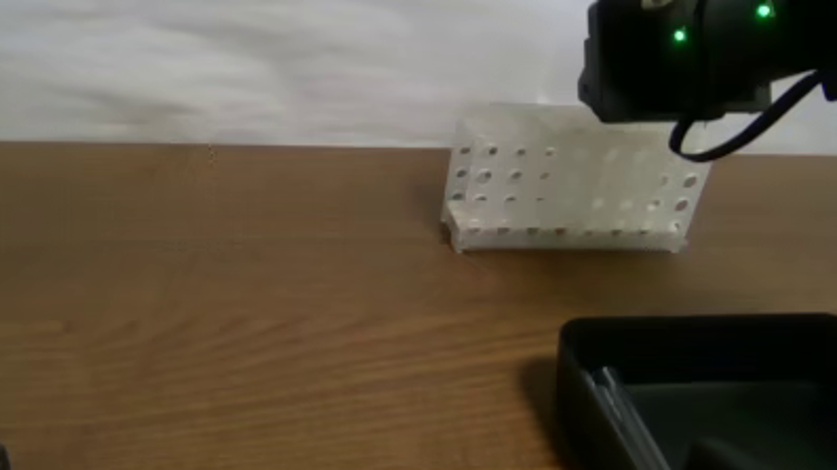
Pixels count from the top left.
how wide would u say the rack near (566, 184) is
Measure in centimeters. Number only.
10

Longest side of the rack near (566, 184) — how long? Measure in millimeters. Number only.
187

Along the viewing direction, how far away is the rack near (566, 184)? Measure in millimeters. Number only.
475

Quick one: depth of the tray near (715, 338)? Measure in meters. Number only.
0.37

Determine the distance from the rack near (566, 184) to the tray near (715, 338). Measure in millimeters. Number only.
147

